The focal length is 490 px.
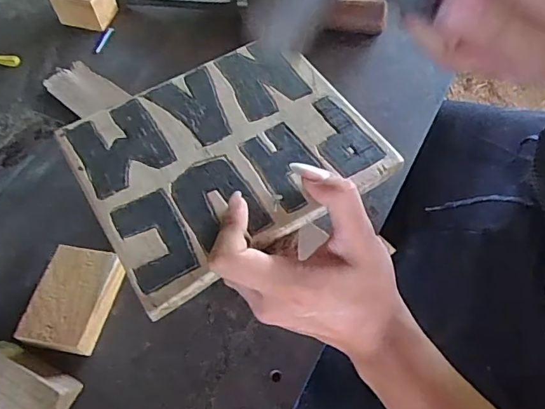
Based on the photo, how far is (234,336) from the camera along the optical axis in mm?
345

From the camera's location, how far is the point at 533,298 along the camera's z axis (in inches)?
11.88

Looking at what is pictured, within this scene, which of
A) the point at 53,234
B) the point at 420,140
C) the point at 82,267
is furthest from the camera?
the point at 420,140

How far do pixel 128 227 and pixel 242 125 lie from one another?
0.100 meters

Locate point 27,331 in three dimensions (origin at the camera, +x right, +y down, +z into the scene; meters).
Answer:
(-0.163, 0.085, 0.328)

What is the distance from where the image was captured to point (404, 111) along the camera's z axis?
1.446 ft

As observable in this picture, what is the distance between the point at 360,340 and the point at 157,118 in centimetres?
19.6

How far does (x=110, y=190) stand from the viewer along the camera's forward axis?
302 millimetres

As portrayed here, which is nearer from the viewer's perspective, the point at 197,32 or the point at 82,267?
the point at 82,267

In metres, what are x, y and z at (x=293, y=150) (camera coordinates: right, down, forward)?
(0.013, -0.035, 0.314)

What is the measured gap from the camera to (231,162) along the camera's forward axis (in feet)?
1.019

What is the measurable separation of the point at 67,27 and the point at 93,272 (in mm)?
301

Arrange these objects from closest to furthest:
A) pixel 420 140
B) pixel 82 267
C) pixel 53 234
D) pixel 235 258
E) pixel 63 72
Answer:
pixel 235 258 → pixel 82 267 → pixel 53 234 → pixel 420 140 → pixel 63 72

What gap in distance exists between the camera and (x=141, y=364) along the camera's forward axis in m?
0.337

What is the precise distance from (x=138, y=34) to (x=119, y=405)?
0.363m

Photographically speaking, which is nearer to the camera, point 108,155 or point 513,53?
point 513,53

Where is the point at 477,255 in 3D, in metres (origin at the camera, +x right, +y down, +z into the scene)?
(0.149, 0.037, 0.352)

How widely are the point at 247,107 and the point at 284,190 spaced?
71 millimetres

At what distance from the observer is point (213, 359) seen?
338 millimetres

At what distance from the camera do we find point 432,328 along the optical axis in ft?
1.101

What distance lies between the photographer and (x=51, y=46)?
50.1 cm

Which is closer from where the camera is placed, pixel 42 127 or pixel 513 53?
pixel 513 53

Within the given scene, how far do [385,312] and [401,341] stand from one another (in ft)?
0.062
